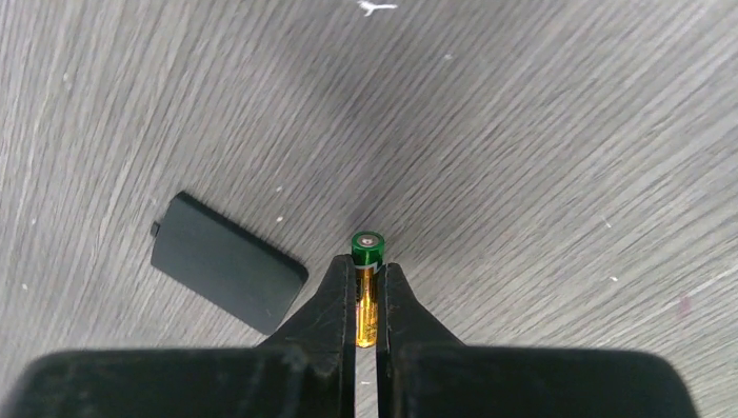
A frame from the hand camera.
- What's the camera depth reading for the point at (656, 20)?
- Roughly 0.107 m.
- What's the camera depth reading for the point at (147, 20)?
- Roughly 0.141 m.
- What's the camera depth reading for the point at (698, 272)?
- Roughly 0.130 m.
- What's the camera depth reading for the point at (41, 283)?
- Roughly 0.214 m.
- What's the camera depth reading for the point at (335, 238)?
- Roughly 0.158 m.
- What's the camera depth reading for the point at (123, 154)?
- Roughly 0.166 m.
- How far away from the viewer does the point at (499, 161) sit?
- Roughly 0.132 m.
